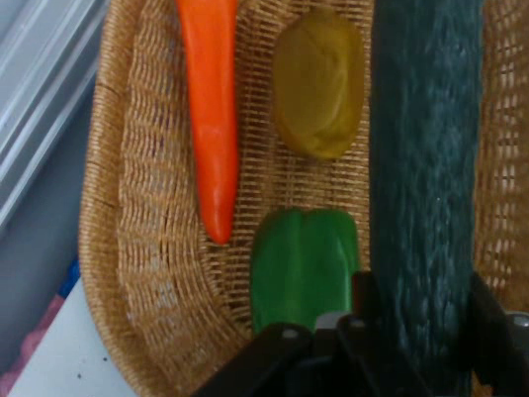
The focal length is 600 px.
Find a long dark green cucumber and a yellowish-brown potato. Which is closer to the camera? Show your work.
Long dark green cucumber: at (425, 138), depth ≈ 14.6 cm
Yellowish-brown potato: at (319, 83), depth ≈ 34.6 cm
Compare the depths: 14.6 < 34.6
Answer: long dark green cucumber
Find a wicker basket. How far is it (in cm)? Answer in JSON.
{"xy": [120, 206], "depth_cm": 36.7}
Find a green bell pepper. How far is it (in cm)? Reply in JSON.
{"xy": [303, 266], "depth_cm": 32.6}
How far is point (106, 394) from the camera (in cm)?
38.9
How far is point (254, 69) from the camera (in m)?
0.408
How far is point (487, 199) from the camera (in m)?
0.369
